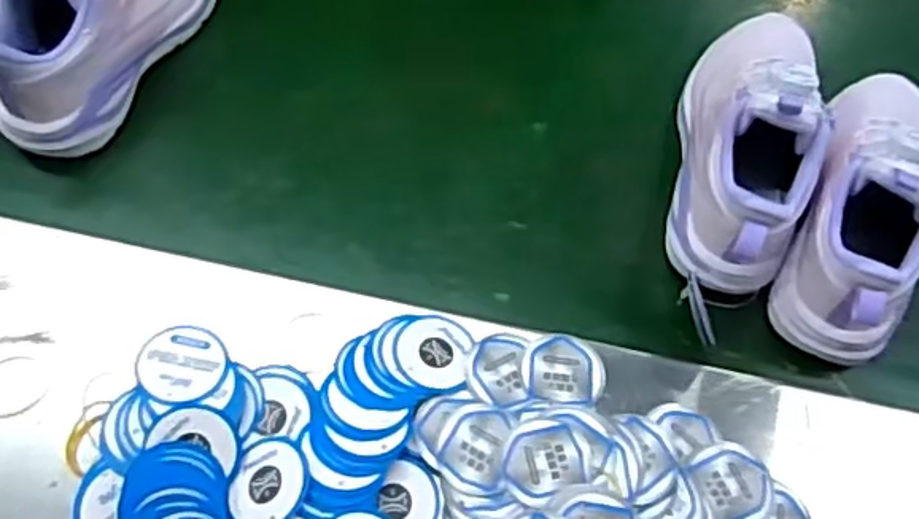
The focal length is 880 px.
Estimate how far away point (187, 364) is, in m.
0.479
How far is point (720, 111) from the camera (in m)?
0.511
